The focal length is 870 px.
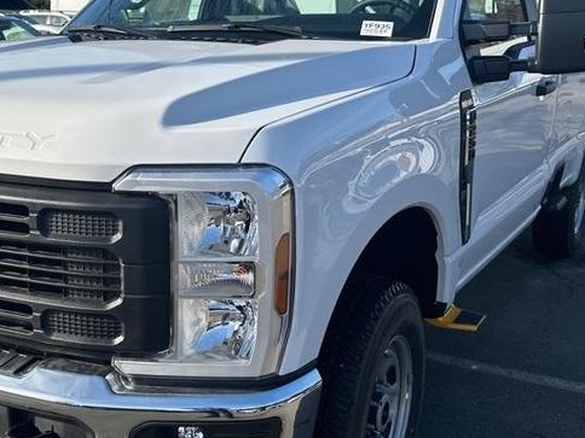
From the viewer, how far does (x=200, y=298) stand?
2.15 meters

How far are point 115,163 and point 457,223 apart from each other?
169cm

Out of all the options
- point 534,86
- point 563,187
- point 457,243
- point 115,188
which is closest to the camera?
point 115,188

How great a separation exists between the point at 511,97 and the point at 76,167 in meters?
2.47

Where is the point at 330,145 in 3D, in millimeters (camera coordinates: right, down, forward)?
(101, -199, 2375)

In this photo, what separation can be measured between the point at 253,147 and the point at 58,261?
1.88 ft

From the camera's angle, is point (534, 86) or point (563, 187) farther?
point (563, 187)

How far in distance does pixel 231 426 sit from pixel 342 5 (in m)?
1.98

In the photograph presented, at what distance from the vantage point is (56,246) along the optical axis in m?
2.17

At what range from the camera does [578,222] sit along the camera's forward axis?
6.53 meters

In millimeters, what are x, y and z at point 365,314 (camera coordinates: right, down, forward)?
(216, 286, 2672)

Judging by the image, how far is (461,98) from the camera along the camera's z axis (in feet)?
11.0

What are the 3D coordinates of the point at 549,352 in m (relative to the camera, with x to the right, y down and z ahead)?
(1.33, 0.70, 4.77)

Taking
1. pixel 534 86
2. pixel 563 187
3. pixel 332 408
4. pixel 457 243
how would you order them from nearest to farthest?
1. pixel 332 408
2. pixel 457 243
3. pixel 534 86
4. pixel 563 187

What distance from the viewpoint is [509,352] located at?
4.75m

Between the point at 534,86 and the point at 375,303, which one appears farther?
the point at 534,86

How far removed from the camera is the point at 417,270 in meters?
3.39

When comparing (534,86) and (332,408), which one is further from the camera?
(534,86)

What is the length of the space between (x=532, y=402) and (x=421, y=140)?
1.75m

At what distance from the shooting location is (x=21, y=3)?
30085 mm

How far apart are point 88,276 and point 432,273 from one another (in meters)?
1.58

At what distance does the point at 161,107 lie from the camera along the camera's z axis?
2.25m

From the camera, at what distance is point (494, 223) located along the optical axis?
13.5 ft
